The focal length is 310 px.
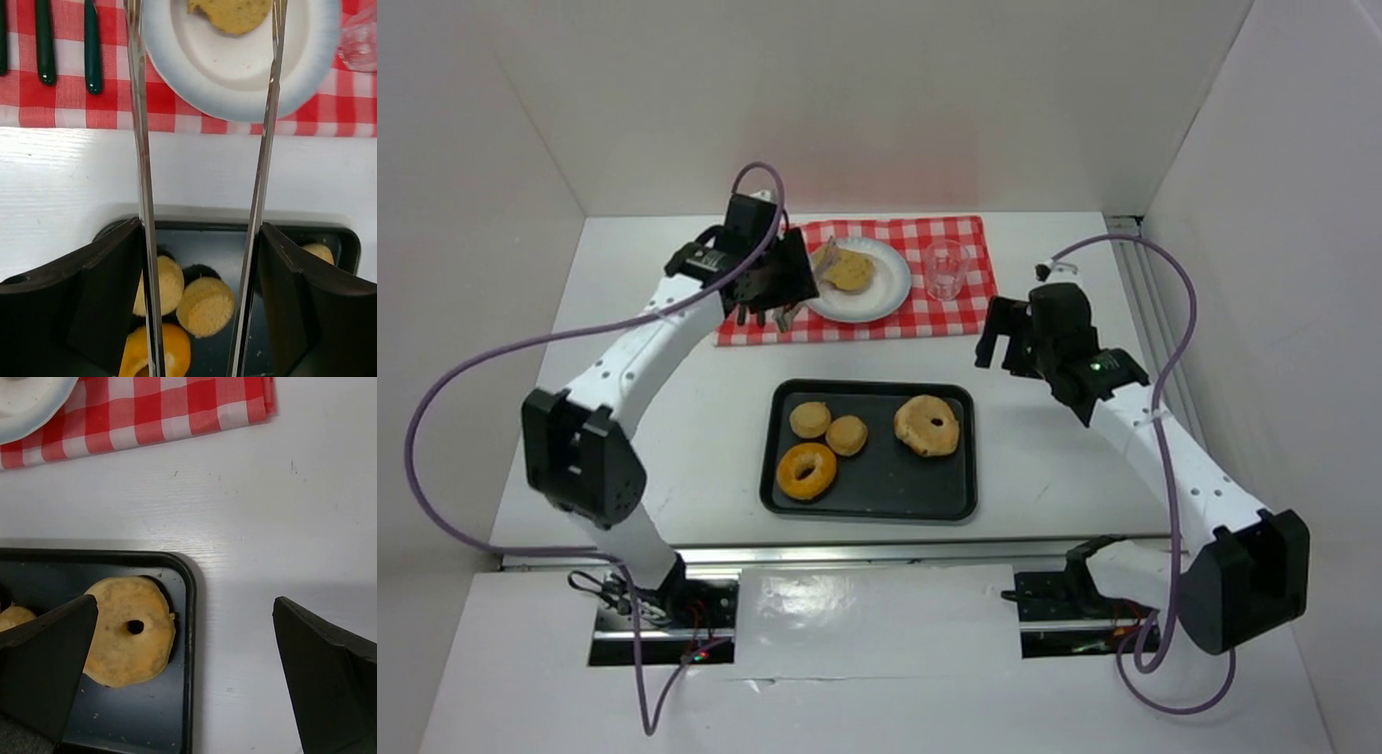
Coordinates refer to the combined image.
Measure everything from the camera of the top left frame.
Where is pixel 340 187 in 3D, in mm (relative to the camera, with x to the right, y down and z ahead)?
(202, -2, 395)

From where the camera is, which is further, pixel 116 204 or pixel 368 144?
pixel 368 144

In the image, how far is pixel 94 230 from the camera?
0.327 meters

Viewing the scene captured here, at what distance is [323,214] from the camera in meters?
0.395

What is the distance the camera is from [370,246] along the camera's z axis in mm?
426

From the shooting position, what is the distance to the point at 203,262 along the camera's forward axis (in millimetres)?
363

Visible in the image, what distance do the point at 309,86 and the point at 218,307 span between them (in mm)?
256

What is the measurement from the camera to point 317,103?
35.1cm

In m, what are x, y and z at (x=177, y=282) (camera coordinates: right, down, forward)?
(-0.011, 0.098, 0.322)

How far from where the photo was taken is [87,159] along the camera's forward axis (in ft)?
1.027

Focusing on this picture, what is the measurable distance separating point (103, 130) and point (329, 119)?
0.257m

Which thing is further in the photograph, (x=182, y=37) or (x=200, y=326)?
(x=200, y=326)

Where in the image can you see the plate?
(228, 86)

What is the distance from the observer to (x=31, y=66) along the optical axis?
0.284 m

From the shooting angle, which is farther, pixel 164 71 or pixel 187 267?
pixel 187 267

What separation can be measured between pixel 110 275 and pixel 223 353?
1.160 feet

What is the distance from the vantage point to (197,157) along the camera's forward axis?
33.9cm

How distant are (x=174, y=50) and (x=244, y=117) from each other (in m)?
0.088
